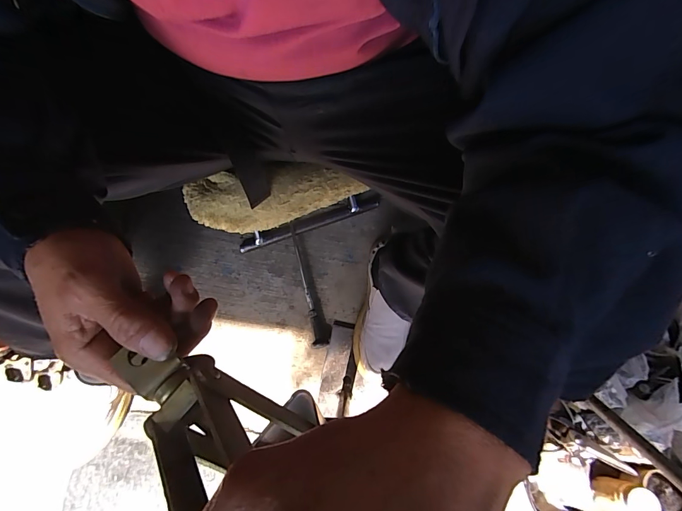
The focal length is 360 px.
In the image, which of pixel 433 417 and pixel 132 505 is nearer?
pixel 433 417

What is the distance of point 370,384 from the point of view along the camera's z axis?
0.632m

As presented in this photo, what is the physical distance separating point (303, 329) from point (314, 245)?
164 millimetres

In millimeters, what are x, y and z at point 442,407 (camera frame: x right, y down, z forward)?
(37, 55, 129)

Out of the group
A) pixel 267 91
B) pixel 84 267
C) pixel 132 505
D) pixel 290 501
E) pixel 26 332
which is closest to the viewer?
pixel 290 501

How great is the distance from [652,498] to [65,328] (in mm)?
771

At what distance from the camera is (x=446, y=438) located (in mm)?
123

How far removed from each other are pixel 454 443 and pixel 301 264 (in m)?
0.571

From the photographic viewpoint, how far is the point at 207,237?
27.50 inches

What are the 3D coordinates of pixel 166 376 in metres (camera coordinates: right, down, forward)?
(-0.104, 0.073, 0.213)

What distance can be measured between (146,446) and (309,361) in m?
0.306

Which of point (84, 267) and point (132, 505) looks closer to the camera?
point (84, 267)

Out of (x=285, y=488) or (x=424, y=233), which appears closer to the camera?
(x=285, y=488)

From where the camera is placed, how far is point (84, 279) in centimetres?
20.1

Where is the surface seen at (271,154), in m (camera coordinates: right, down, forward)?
(-0.081, -0.116, 0.411)

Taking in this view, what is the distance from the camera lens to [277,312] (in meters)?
0.672

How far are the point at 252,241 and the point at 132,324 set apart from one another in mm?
496

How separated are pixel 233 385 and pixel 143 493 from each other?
20.62 inches

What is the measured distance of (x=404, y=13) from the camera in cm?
24.0

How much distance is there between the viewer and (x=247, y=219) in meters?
0.478

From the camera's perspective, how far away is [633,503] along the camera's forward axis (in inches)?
21.28

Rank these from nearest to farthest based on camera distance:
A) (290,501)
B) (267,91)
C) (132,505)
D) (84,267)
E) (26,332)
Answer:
(290,501)
(84,267)
(267,91)
(26,332)
(132,505)

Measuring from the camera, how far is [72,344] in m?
0.216
